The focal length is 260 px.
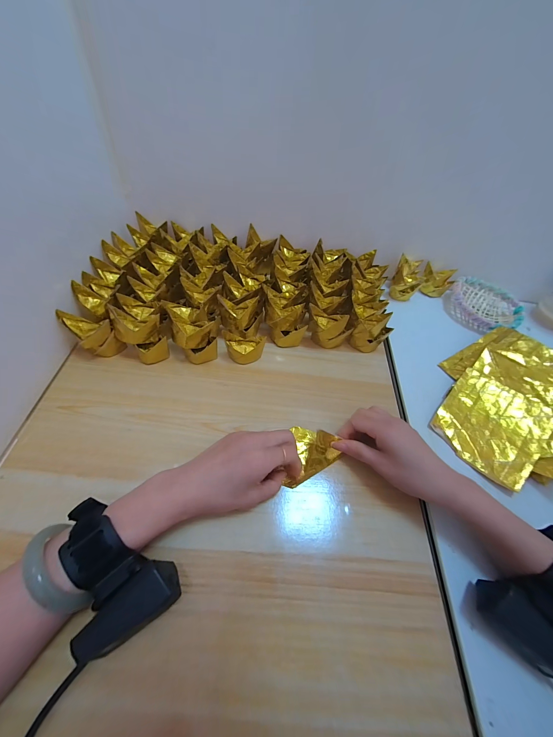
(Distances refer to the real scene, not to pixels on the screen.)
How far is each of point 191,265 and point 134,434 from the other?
0.935 ft

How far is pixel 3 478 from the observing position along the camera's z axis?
0.863 ft

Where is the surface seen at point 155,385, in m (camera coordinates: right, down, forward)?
(-0.160, 0.022, 0.345)

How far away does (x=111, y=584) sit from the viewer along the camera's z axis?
0.20m

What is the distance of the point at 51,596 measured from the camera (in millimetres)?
179

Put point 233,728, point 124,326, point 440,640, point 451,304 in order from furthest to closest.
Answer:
point 451,304, point 124,326, point 440,640, point 233,728

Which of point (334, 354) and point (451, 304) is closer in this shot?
point (334, 354)

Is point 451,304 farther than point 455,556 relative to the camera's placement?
Yes

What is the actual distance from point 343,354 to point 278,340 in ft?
0.36

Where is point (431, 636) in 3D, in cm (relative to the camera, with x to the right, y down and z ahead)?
(13.6, 23.4, 22.7)

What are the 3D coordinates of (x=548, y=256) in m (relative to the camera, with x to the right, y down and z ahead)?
(0.501, -0.205, 0.477)

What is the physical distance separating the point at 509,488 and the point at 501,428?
0.236 ft

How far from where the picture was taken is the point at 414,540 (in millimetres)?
276

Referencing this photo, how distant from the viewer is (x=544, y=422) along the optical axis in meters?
0.33

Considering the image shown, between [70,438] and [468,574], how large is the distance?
43.5 centimetres

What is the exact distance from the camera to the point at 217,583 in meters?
0.23

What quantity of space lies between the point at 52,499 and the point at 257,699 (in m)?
0.24

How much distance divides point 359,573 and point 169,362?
1.085 feet

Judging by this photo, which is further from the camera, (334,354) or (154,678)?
(334,354)

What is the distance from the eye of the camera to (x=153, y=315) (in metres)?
0.34

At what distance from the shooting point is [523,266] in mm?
526

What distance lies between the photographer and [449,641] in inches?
8.91

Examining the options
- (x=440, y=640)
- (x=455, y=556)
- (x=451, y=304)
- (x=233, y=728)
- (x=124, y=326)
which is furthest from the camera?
(x=451, y=304)
